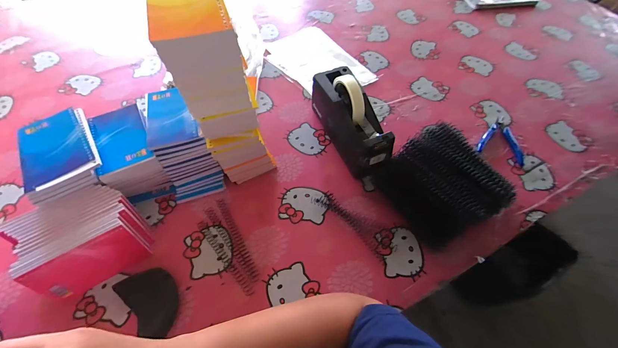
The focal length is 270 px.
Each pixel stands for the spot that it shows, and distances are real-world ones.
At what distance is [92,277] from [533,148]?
82.6 centimetres

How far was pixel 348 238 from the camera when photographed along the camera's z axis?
44.6 cm

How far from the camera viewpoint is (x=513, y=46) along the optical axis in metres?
0.716

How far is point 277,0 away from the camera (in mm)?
847

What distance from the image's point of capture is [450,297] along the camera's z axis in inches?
46.31

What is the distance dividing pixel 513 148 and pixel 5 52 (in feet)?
3.961

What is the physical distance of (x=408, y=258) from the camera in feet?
1.426

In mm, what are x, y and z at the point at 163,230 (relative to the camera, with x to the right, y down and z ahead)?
(-239, 94, 449)

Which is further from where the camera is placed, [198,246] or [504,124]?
[504,124]

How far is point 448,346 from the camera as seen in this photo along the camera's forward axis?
1192mm

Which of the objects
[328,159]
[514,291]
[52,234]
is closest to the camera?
[52,234]

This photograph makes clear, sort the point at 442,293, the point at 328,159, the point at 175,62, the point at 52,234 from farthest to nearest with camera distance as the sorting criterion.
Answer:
the point at 442,293 > the point at 328,159 > the point at 52,234 > the point at 175,62

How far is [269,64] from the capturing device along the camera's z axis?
67.6cm

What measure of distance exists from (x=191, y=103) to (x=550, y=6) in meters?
1.081

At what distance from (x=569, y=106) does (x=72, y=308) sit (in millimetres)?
1003

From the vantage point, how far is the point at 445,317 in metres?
1.199

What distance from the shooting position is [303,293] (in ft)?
1.335

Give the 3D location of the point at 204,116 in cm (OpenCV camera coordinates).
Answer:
(-14.1, -7.7, 36.9)

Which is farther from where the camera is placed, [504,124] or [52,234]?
[504,124]

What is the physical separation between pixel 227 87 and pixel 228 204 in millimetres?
212

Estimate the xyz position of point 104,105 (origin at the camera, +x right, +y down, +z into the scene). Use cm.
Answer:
(-44.7, -14.9, 59.6)

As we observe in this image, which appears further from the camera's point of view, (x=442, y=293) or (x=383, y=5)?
(x=442, y=293)

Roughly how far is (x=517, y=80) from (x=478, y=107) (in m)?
0.151
